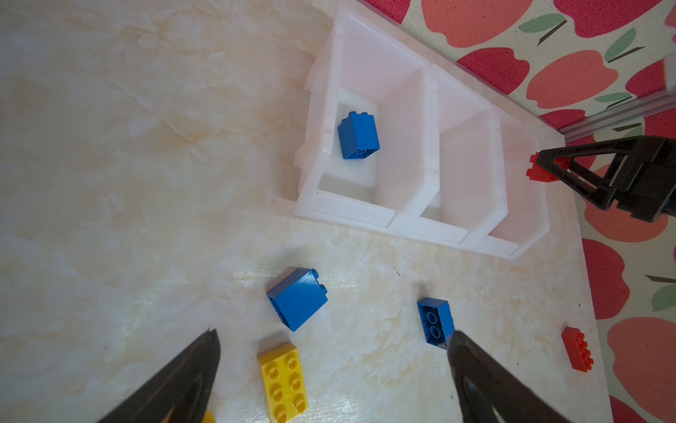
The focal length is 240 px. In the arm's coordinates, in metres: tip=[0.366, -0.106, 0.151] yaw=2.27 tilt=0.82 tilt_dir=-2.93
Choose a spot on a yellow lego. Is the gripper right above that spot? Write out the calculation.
Yellow lego: pixel (280, 363)
Spot straight below the gripper: (261, 301)
Offset right in the image ≈ 0.016 m
Offset up in the image ≈ -0.045 m
Image right, in the arm's axes = (cos(yaw), sin(yaw)) = (cos(2.27), sin(2.27)) = (-0.644, 0.765)
Image up, in the arm's axes = (-sin(yaw), cos(yaw)) = (-0.765, -0.644)
Move = offset right · image right + offset up · image up = 0.016 · (-0.644, 0.765) + (-0.045) · (-0.765, -0.644) = (0.024, 0.041) m
Goal = tip + move = (0.366, -0.106) + (0.024, 0.041) = (0.390, -0.065) m
Length of the move = √(0.024² + 0.041²) = 0.048 m
Lined up (within 0.02 m)? 0.048 ≥ 0.02, so no
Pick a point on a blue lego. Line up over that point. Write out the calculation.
Blue lego: pixel (296, 295)
Spot straight below the gripper: (261, 301)
Offset right in the image ≈ 0.024 m
Offset up in the image ≈ 0.006 m
Image right, in the arm's axes = (cos(yaw), sin(yaw)) = (cos(2.27), sin(2.27)) = (-0.644, 0.765)
Image up, in the arm's axes = (-sin(yaw), cos(yaw)) = (-0.765, -0.644)
Move = offset right · image right + offset up · image up = 0.024 · (-0.644, 0.765) + 0.006 · (-0.765, -0.644) = (-0.020, 0.014) m
Goal = tip + move = (0.366, -0.106) + (-0.020, 0.014) = (0.346, -0.092) m
Length of the move = √((-0.020)² + 0.014²) = 0.024 m
Already lined up (within 0.02 m)? 0.024 ≥ 0.02, so no
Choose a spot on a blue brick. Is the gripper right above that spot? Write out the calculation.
Blue brick: pixel (435, 310)
Spot straight below the gripper: (261, 301)
Offset right in the image ≈ 0.203 m
Offset up in the image ≈ -0.021 m
Image right, in the arm's axes = (cos(yaw), sin(yaw)) = (cos(2.27), sin(2.27)) = (-0.644, 0.765)
Image up, in the arm's axes = (-sin(yaw), cos(yaw)) = (-0.765, -0.644)
Move = offset right · image right + offset up · image up = 0.203 · (-0.644, 0.765) + (-0.021) · (-0.765, -0.644) = (-0.115, 0.169) m
Goal = tip + move = (0.366, -0.106) + (-0.115, 0.169) = (0.251, 0.063) m
Length of the move = √((-0.115)² + 0.169²) = 0.204 m
Lined up (within 0.02 m)? 0.204 ≥ 0.02, so no
